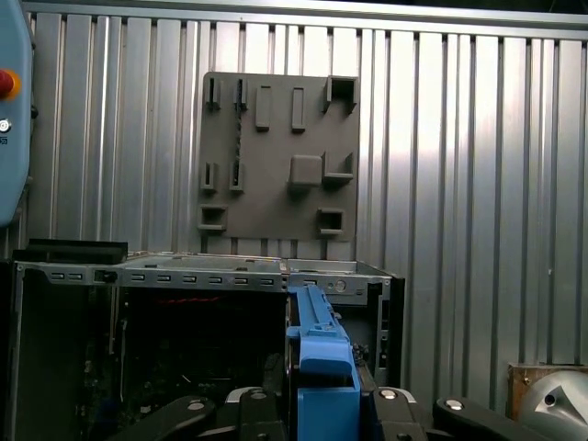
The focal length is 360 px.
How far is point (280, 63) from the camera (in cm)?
48.8
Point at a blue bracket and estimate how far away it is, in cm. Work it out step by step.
Location: (327, 409)
Opposite edges: (299, 366), (353, 360)
Size in pixels = sqrt((353 - 299)^2 + (366 - 360)^2) = 54 px
Actual size ≈ 1.8 cm
Distance from the camera = focal length * actual size / size in pixels = 360 * 1.8 / 54 = 12.0 cm
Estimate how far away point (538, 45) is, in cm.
50.1
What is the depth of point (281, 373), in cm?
13.7
